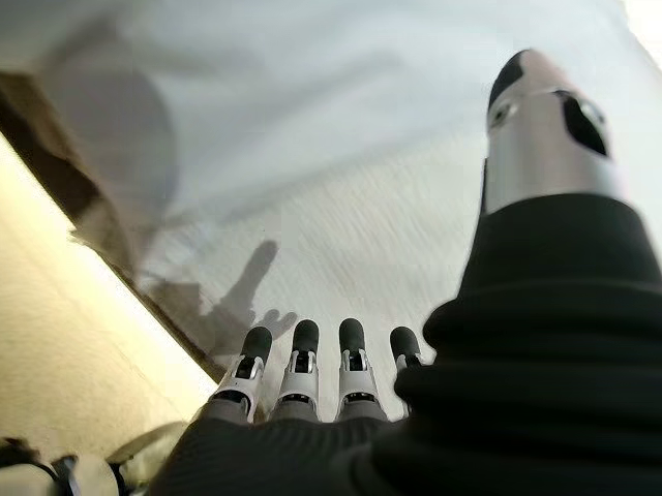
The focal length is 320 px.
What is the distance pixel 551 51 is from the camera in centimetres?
27.1

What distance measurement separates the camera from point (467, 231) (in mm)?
243

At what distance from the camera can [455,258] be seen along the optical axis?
0.244 m

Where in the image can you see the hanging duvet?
[341, 155]

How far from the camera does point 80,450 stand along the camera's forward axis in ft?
1.230
